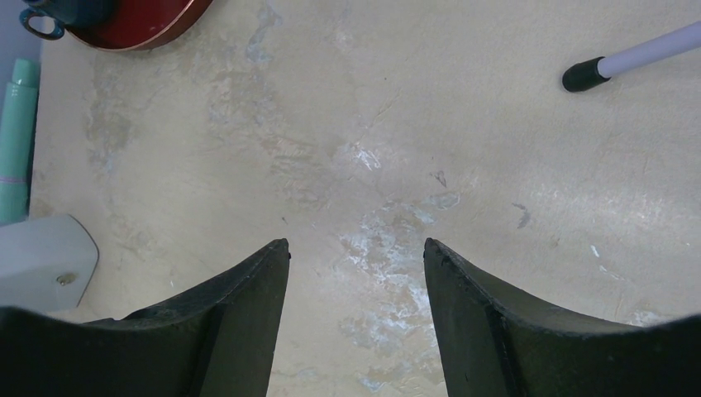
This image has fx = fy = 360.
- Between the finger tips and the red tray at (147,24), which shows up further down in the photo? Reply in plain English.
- The finger tips are further down in the photo.
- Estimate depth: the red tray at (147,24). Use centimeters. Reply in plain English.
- Depth: 39.9cm.
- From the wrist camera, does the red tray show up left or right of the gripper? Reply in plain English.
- Left for the red tray.
